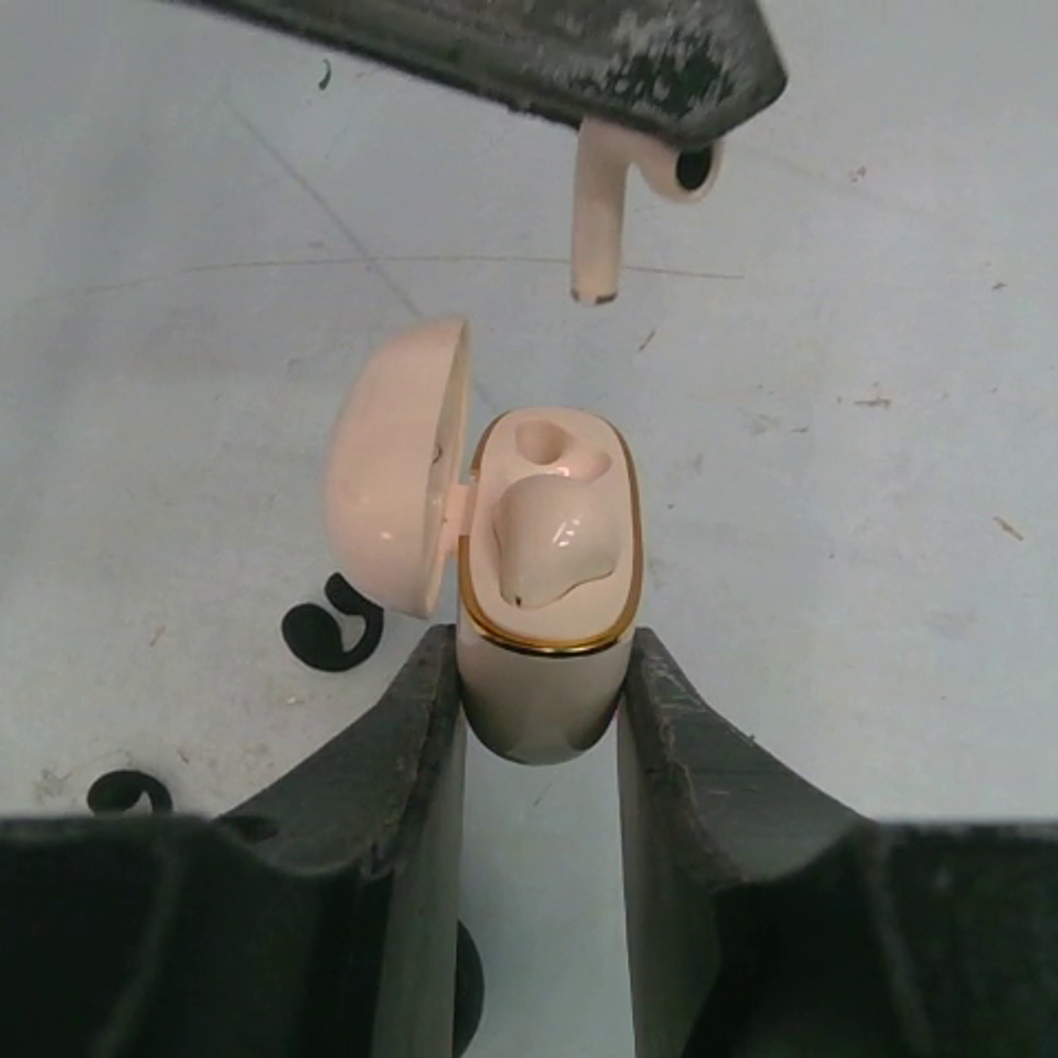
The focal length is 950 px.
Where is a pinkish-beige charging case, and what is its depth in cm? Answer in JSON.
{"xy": [538, 523], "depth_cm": 10.9}
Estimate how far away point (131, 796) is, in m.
0.260
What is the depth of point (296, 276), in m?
0.292
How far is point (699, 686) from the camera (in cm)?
20.9
